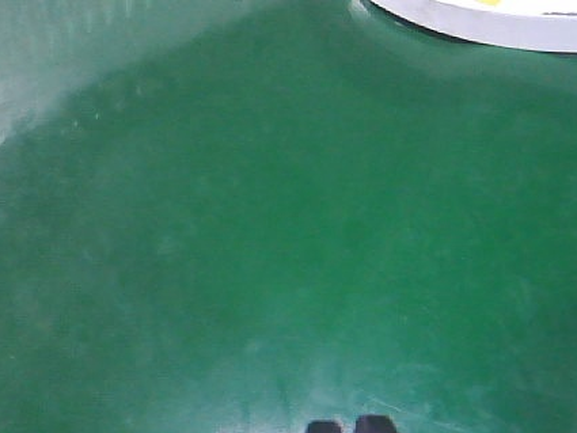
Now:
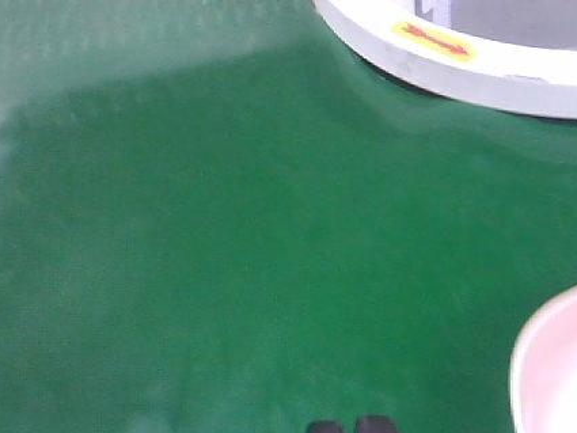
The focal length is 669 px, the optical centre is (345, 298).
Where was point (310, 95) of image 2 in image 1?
[319, 60]
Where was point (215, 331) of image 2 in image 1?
[264, 368]
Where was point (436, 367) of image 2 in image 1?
[505, 387]
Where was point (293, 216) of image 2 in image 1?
[324, 219]
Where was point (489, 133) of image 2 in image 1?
[530, 83]
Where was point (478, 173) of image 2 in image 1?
[524, 137]
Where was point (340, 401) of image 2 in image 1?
out of view
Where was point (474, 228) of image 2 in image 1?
[527, 210]
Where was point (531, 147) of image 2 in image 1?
out of view
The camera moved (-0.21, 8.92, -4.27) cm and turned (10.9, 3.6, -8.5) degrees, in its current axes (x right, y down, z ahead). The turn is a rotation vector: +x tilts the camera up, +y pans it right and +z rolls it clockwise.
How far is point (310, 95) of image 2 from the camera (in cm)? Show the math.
In image 1: (319, 60)
Lens distortion: small
Without the rotation = (319, 60) rotated by (-10.9, -3.6, 8.5) degrees = (304, 191)
Parallax in y = 191 - 95 = 96 px
Pixels from centre = 191 - 298 = -107 px
Depth = (focal length * move down - pixels from centre * move ahead) / parallax = (669 * 8.92 - (-107) * (-4.27)) / 96 = (5967.48 - 456.89) / 96 = 5510.59 / 96 = 57.4 cm
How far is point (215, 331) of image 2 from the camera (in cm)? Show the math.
In image 1: (264, 368)
Lens distortion: small
Without the rotation = (264, 368) rotated by (-10.9, -3.6, 8.5) degrees = (197, 485)
Parallax in y = 485 - 331 = 154 px
Pixels from centre = 485 - 298 = 187 px
Depth = (focal length * move down - pixels from centre * move ahead) / parallax = (669 * 8.92 - 187 * (-4.27)) / 154 = (5967.48 - (-798.49)) / 154 = 6765.97 / 154 = 43.9 cm
